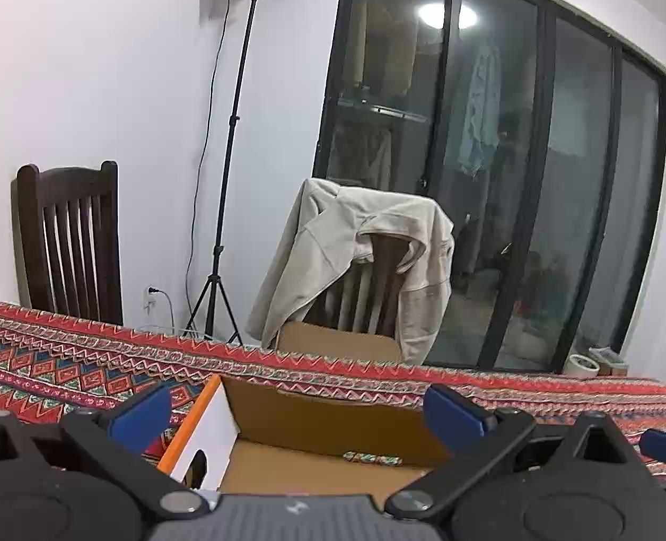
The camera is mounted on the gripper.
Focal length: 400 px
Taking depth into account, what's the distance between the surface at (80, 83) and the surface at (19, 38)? 25.1 centimetres
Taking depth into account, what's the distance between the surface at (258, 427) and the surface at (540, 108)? 218.1 centimetres
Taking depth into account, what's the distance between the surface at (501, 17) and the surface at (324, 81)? 112.8 centimetres
